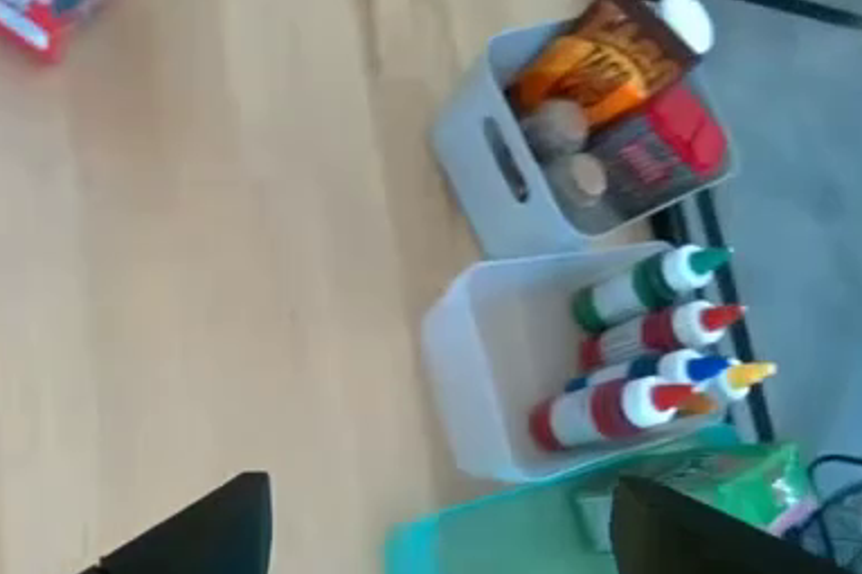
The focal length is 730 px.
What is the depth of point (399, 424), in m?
0.44
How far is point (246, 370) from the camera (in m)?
0.41
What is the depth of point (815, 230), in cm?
216.4
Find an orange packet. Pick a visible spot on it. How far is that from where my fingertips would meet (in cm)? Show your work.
Where the fingertips would meet: pixel (453, 509), depth ≈ 10.9 cm
Orange packet: pixel (622, 57), depth ≈ 46.8 cm
Forward = object depth - fingertip depth = 46.8 - 10.9 = 35.9 cm
Right of the fingertips ≈ 14.4 cm
Down from the fingertips ≈ -22.9 cm
Straight-line distance = √(forward² + right² + down²) = √(35.9² + 14.4² + (-22.9)²) = 45.0 cm
